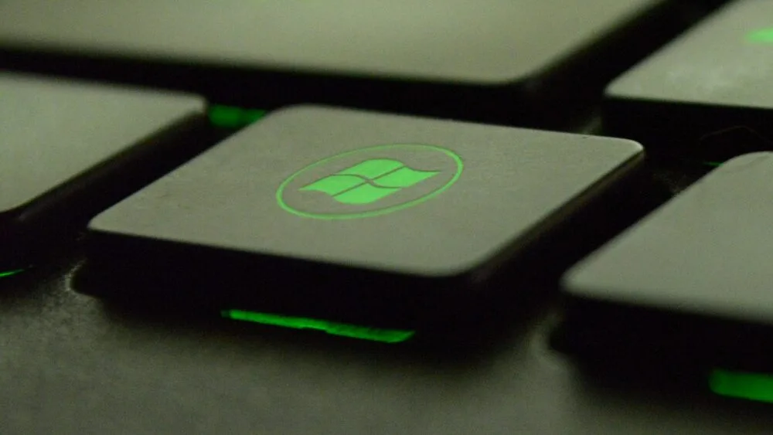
Query: So how far away from us is the keycap at x=347, y=214 in this picture? [metres]
Result: around 0.063 metres
Query: What is the depth value of the green circle outline? [metres]
Result: around 0.063 metres
Query: What depth does the camera see the surface at x=247, y=367 at? [metres]
Result: around 0.060 metres
Query: Estimate the distance that separates the green glowing logo at x=369, y=181 and the keycap at x=347, y=214. [metres]
Result: around 0.003 metres
